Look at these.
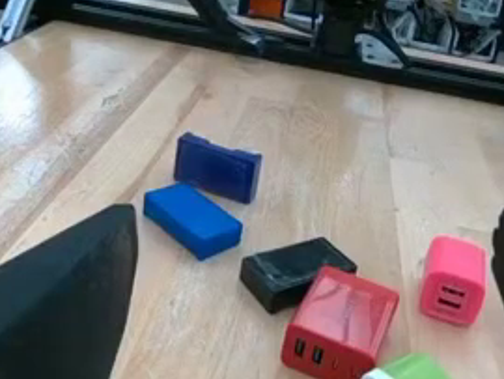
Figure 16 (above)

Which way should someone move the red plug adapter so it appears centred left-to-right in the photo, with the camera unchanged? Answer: left
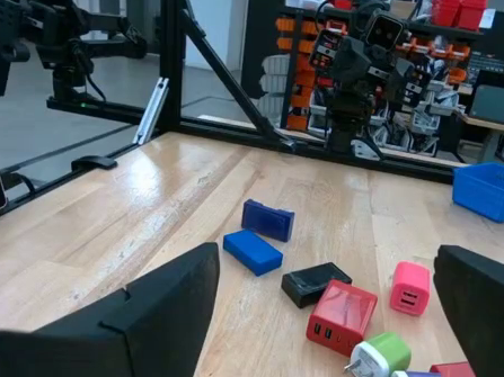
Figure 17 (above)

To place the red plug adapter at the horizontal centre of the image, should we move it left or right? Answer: left
